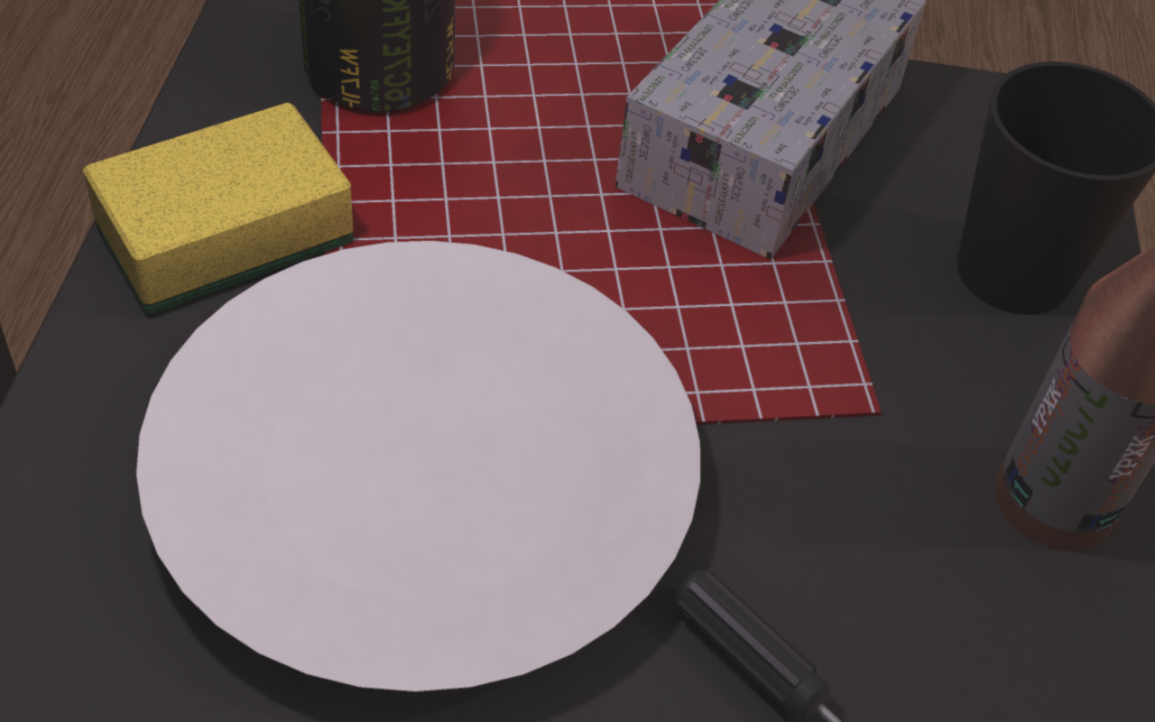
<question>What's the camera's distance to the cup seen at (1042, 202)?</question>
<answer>69.2 centimeters</answer>
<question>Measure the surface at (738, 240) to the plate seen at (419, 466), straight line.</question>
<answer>22.1 centimeters</answer>
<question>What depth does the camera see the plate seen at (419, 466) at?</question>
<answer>66.1 centimeters</answer>
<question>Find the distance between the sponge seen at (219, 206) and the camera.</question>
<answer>70.6 centimeters</answer>
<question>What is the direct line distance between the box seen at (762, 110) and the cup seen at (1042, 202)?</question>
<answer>14.6 centimeters</answer>
